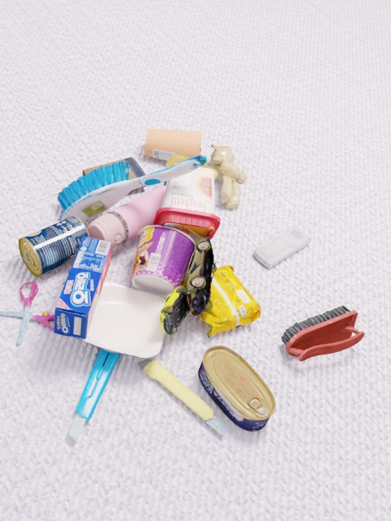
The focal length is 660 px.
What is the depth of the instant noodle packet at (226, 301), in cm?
118.9
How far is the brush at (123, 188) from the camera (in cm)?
122.0
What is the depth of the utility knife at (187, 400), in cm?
106.9
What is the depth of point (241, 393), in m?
1.048
